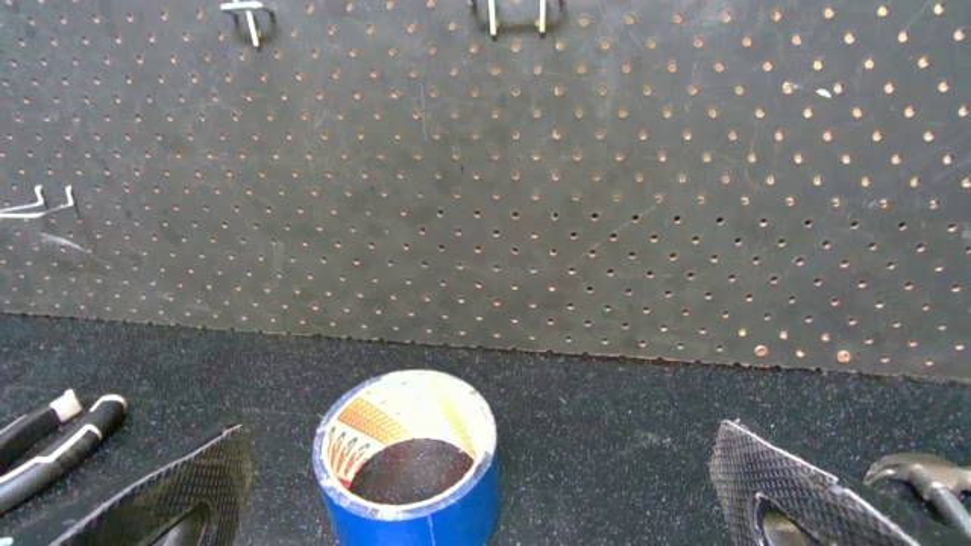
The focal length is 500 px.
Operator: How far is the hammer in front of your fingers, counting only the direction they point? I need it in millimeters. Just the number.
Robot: 94
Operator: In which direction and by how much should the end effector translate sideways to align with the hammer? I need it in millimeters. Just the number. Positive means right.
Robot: 216
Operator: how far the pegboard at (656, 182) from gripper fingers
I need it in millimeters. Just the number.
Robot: 244
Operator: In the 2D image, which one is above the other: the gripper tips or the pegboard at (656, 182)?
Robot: the pegboard at (656, 182)
